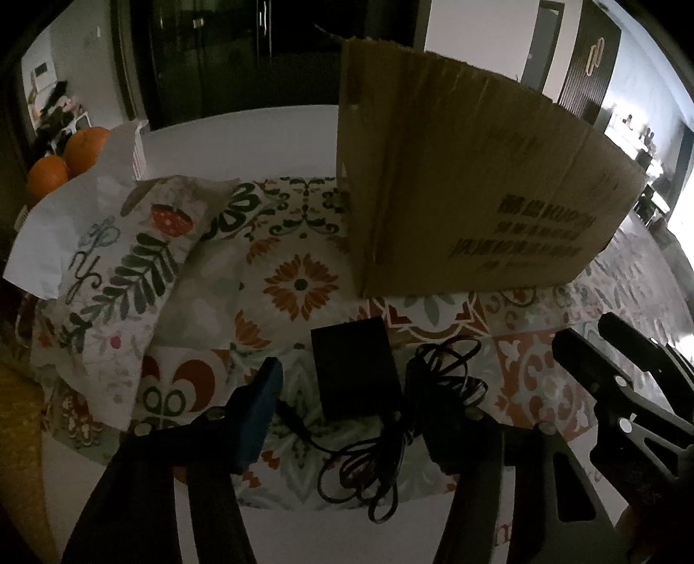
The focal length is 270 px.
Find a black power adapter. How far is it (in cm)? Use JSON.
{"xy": [354, 367], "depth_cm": 13.1}
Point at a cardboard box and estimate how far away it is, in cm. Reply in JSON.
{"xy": [469, 174], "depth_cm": 10.2}
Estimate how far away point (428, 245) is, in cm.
14.2
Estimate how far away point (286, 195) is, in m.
0.25
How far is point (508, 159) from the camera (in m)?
0.09
